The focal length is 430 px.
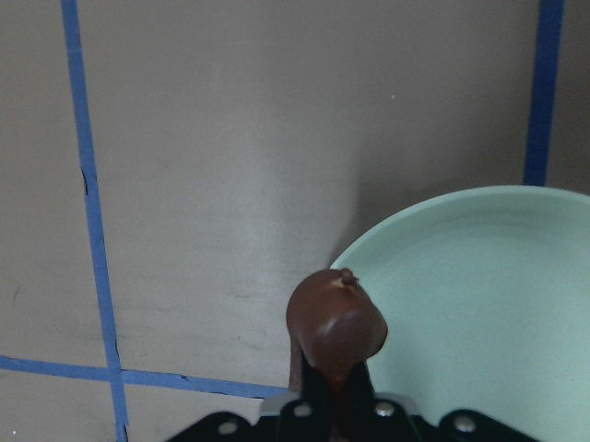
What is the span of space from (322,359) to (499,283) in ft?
0.415

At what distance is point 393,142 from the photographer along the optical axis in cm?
21.4

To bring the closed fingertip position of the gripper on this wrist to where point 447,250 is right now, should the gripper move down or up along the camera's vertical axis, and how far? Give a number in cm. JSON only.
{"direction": "up", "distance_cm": 4.3}

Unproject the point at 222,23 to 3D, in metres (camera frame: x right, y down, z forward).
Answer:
(-0.039, -0.101, 0.219)

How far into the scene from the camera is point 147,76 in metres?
0.233

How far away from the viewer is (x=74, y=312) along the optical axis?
27.8 centimetres

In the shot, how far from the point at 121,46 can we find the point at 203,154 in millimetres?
74

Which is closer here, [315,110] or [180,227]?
[315,110]

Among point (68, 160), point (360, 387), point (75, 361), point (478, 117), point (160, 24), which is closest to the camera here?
point (360, 387)

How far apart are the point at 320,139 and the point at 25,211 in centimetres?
19.4

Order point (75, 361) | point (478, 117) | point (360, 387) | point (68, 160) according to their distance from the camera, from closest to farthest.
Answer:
1. point (360, 387)
2. point (478, 117)
3. point (68, 160)
4. point (75, 361)

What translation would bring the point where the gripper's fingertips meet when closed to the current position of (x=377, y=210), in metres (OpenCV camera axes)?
(0.029, -0.064, 0.062)

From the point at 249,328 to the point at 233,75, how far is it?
143mm

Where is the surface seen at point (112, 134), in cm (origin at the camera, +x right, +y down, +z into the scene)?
(-10.8, -4.9, 24.5)

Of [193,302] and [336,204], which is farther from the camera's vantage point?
[193,302]

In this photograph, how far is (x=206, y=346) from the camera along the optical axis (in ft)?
0.861

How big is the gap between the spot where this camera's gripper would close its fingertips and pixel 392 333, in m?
0.081

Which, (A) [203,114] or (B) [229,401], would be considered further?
(B) [229,401]

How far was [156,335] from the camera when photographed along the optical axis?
0.269 meters

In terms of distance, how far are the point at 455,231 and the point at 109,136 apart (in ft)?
0.649

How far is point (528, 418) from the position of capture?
0.226m

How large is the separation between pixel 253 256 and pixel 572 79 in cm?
17.9

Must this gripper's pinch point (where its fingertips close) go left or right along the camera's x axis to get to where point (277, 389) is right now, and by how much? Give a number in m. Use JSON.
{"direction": "left", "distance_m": 0.025}

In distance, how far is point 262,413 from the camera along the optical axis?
12.2cm

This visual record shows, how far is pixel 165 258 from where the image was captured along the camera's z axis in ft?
0.838

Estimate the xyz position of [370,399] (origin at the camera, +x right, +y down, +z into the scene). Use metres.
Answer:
(0.020, 0.050, 0.119)

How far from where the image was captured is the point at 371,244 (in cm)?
20.7
